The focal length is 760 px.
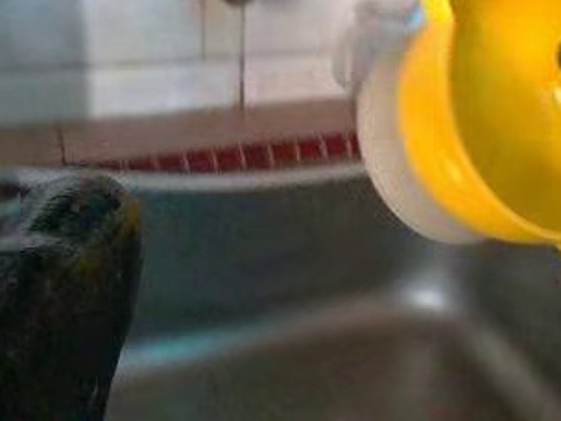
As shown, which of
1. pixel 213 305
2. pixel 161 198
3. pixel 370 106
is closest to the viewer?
pixel 370 106

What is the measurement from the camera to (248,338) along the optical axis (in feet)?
1.769

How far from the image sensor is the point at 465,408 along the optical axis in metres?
0.510

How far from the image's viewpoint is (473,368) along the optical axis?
53.6 centimetres

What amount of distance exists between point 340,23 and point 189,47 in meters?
0.115

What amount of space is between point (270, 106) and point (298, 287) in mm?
135

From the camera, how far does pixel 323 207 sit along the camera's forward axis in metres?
0.512

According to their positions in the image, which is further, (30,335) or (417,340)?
(417,340)

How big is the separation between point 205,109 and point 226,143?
5.1cm

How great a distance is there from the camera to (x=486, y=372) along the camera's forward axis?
530mm

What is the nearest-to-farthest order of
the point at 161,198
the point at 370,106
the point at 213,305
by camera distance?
the point at 370,106
the point at 161,198
the point at 213,305

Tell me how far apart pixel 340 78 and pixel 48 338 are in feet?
1.622

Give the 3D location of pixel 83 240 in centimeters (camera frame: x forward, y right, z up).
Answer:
(8.3, -2.1, -0.3)

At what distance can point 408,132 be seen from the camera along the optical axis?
27.6cm

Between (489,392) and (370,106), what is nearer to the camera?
(370,106)

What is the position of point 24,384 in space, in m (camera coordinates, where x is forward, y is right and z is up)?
(0.069, -0.023, -0.015)

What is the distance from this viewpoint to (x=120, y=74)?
510mm

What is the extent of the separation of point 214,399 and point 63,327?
17.67 inches

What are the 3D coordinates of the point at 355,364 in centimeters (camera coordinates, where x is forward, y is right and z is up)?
(54.0, 5.4, -11.0)

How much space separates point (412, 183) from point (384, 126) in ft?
0.085

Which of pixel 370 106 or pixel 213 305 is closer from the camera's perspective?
pixel 370 106

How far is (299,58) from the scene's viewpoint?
550mm

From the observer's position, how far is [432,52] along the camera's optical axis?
0.859ft
